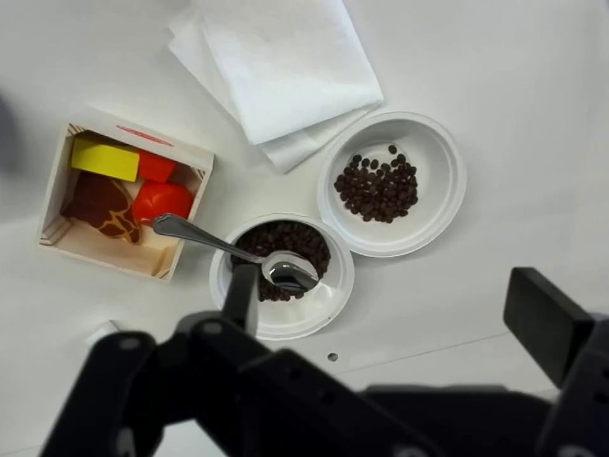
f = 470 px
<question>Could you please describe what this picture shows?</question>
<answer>A view from above shows a white surface with two white bowls of dark beans, a metal spoon, a folded white cloth or napkin and a small box of colourful items, with black gripper parts along the bottom edge.</answer>
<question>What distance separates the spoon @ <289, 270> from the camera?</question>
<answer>~51.9 cm</answer>
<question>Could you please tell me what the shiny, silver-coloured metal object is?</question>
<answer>It is a spoon.</answer>
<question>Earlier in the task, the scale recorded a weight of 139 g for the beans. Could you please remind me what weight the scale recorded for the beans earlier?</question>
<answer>The scale recorded 139 g.</answer>
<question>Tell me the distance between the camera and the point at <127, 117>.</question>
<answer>~45.7 cm</answer>
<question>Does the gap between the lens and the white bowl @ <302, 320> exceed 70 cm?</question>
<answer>No</answer>
